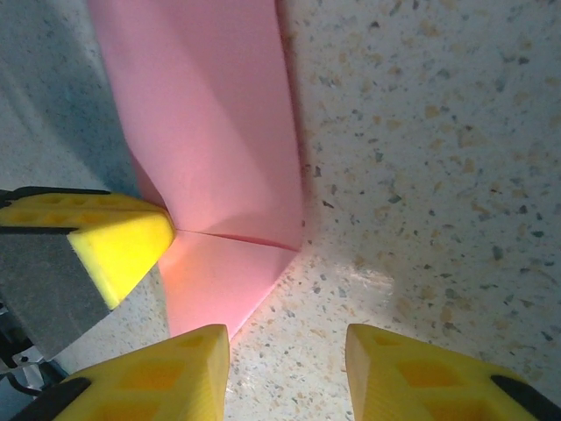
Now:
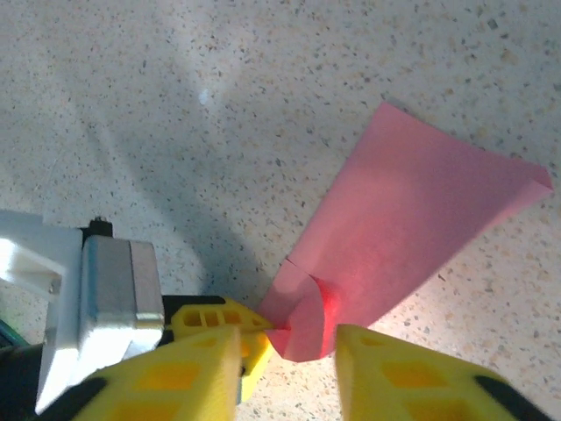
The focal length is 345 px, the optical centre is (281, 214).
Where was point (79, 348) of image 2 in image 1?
out of view
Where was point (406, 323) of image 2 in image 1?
[315, 289]
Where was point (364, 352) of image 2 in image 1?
on the gripper
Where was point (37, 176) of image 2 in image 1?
hidden
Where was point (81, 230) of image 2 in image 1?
moved
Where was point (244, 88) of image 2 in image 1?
[82, 61]
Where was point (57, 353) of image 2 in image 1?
out of view
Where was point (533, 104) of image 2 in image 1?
out of view
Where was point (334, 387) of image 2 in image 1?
[280, 395]
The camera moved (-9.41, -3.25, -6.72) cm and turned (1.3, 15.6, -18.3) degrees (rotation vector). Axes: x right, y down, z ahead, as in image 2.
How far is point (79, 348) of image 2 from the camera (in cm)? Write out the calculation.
In image 1: out of view, so can't triangulate
Depth by eye: about 10.6 cm
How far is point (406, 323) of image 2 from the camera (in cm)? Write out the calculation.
In image 1: (315, 289)
Lens distortion: small
Without the rotation = (315, 289) rotated by (-1.3, -15.6, 18.3) degrees = (194, 291)
Parallax in x = 194 - 406 = -212 px
Pixels from centre = 194 - 281 = -87 px
Depth = (focal length * move right - pixels from centre * move ahead) / parallax = (345 * (-9.41) - (-87) * (-6.72)) / (-212) = (-3246.45 - 584.64) / (-212) = -3831.09 / (-212) = 18.1 cm
